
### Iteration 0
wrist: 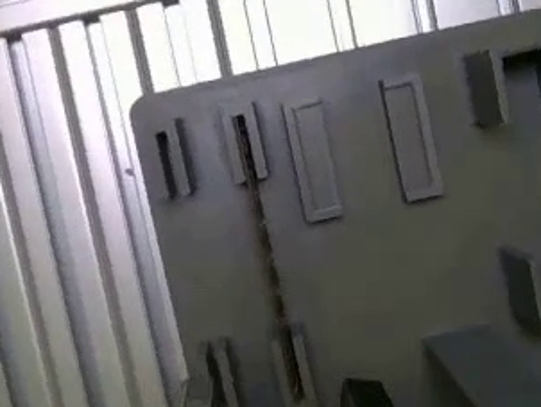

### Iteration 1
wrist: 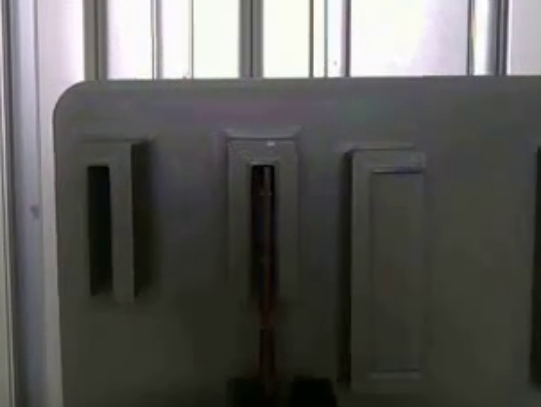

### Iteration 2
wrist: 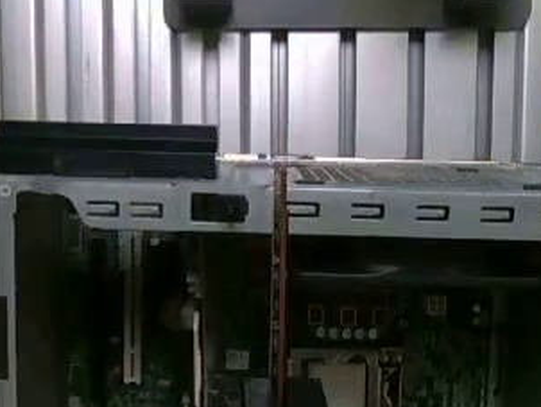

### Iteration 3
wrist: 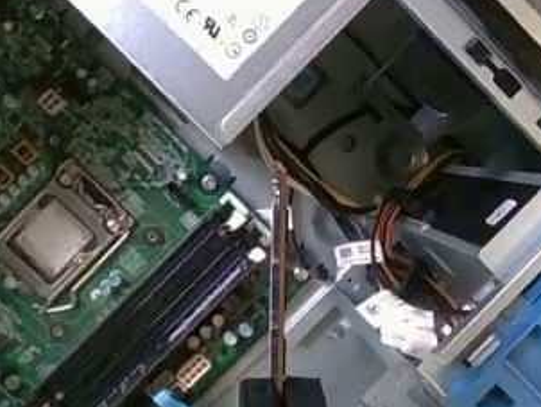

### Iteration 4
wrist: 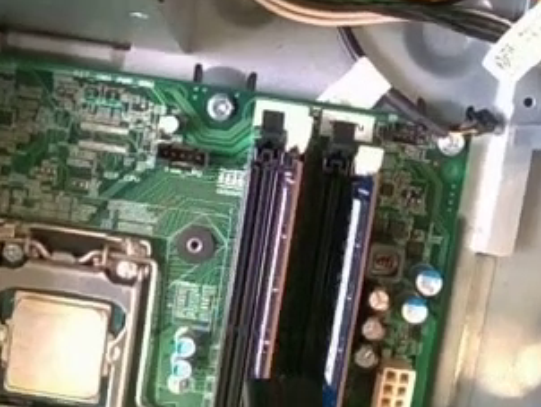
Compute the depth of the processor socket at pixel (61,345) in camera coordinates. 21.6 cm
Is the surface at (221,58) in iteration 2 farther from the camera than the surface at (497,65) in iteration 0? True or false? true
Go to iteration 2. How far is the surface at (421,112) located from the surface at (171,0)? 15.7 cm
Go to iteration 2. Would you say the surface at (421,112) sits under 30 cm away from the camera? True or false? false
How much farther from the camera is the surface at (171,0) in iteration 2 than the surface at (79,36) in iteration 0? 5.2 cm
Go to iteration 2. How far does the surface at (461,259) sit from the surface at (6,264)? 16.5 cm
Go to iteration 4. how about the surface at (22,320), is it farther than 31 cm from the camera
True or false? false
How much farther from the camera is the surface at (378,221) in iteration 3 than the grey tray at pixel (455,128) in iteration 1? 19.7 cm
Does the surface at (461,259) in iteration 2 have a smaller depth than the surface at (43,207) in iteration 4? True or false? false
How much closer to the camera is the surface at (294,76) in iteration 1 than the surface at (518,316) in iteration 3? 8.3 cm
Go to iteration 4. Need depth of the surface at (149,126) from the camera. 21.6 cm
